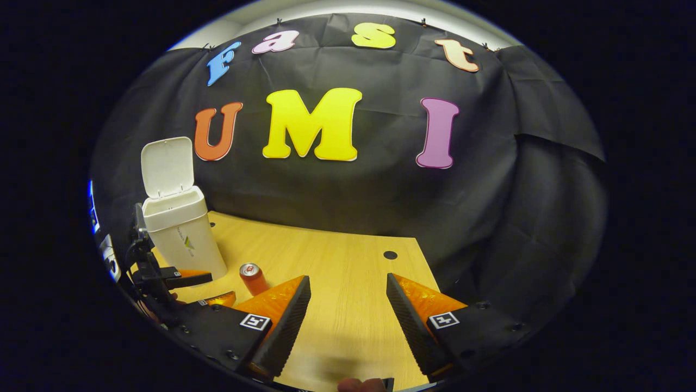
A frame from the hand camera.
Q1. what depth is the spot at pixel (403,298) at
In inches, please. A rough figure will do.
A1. Roughly 4 in from the viewpoint.

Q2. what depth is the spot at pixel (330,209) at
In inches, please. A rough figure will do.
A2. Roughly 26 in from the viewpoint.

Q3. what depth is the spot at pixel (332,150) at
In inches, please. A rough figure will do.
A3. Roughly 22 in from the viewpoint.

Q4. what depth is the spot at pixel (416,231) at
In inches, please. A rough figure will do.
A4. Roughly 26 in from the viewpoint.

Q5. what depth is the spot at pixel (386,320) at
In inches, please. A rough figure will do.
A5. Roughly 13 in from the viewpoint.

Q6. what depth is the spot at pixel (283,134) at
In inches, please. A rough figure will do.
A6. Roughly 21 in from the viewpoint.

